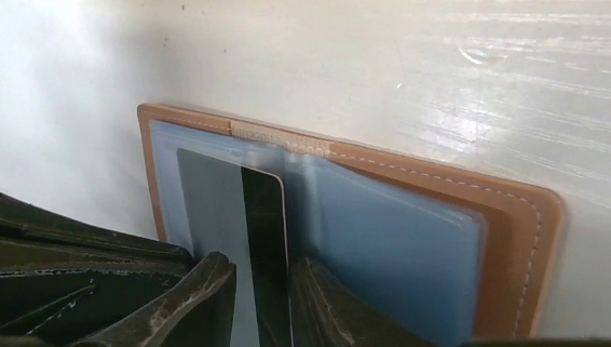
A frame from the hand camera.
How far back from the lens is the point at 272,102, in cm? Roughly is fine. Maybe 15 centimetres.
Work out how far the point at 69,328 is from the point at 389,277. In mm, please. It comes to 117 millimetres.
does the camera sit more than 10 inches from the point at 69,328 No
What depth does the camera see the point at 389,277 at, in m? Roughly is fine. Somewhere near 0.13 metres.
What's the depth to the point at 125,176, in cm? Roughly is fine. It's roughly 23 centimetres from the lens.
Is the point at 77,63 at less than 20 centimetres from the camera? No
